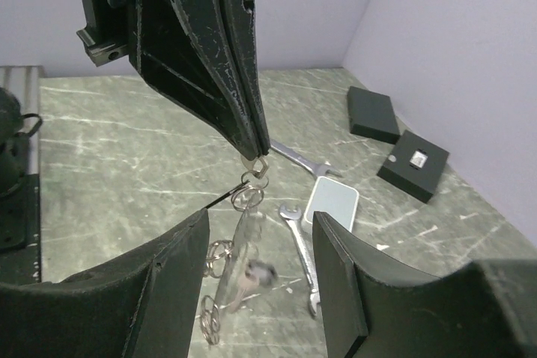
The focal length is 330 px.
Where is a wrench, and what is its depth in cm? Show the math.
Pixel: (290, 216)
Edges: (290, 210), (319, 303)
Span in the image = sqrt((319 - 290)^2 + (303 - 210)^2) = 97 px
True span: about 13.7 cm
Distance from the camera = focal length * true span / span in the image = 330 * 13.7 / 97 = 46.6 cm
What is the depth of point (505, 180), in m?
0.583
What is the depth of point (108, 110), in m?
0.557
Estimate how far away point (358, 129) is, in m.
0.661
